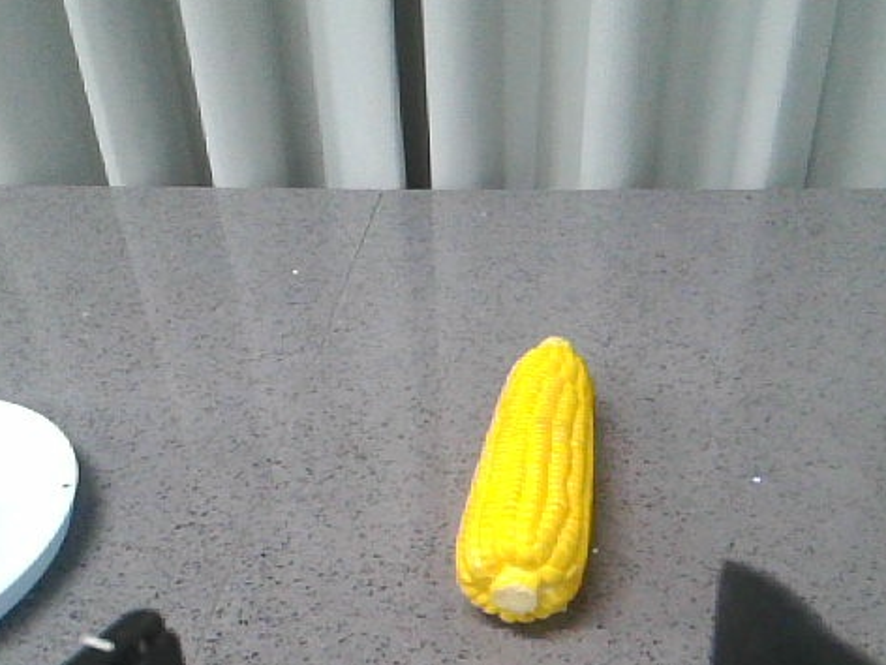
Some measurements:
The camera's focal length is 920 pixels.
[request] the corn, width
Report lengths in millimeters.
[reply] Approximately 48 millimeters
